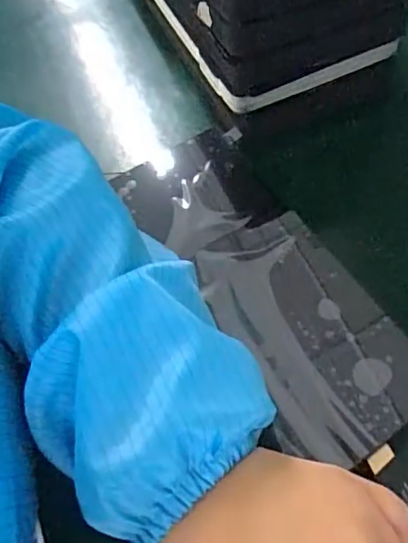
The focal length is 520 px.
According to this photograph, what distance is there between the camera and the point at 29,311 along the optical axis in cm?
25.9

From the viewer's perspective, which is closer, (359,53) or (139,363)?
(139,363)

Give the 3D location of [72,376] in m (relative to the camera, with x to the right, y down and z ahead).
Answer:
(-0.055, 0.044, 0.241)

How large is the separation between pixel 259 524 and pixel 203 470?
29mm

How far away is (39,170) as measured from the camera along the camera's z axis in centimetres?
27.9

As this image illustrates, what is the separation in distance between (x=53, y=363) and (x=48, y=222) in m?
0.07

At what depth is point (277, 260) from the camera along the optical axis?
1.090 feet

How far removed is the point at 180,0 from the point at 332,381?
32.4 centimetres

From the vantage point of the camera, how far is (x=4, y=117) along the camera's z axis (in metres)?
0.29

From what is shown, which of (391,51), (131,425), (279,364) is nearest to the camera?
(131,425)

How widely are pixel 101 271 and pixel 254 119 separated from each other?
200 mm

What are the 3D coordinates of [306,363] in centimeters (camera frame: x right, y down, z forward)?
(5.8, 5.1, 29.6)

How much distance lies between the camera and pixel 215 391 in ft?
0.74

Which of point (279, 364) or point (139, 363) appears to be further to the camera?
point (279, 364)

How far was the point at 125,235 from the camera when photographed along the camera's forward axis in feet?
0.89

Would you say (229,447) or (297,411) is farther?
(297,411)

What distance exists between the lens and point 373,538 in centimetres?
21.1

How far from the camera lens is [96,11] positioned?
59.5cm

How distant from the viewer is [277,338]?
1.002 ft

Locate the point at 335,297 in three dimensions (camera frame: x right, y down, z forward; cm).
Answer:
(8.0, 1.5, 31.2)

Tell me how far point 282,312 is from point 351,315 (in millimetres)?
40

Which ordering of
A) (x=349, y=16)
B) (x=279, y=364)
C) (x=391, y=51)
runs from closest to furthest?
(x=279, y=364), (x=349, y=16), (x=391, y=51)
